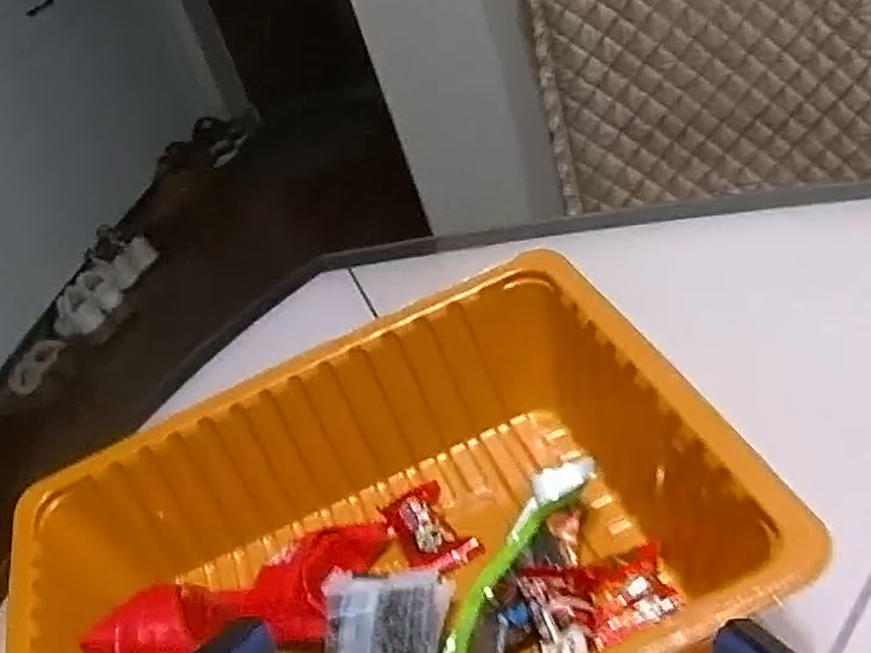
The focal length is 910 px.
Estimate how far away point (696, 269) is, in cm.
48.4
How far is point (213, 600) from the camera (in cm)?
36.5
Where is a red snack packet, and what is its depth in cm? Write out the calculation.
Pixel: (432, 543)
Edges: (410, 489), (452, 569)
Size in pixels = √((452 - 410)² + (569 - 489)²) = 90 px
True size ≈ 3.7 cm
Depth = focal length × true size / size in pixels = 910 × 3.7 / 90 = 37.4 cm
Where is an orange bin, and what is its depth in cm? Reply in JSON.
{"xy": [506, 374], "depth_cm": 41.4}
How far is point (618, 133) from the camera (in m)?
1.085
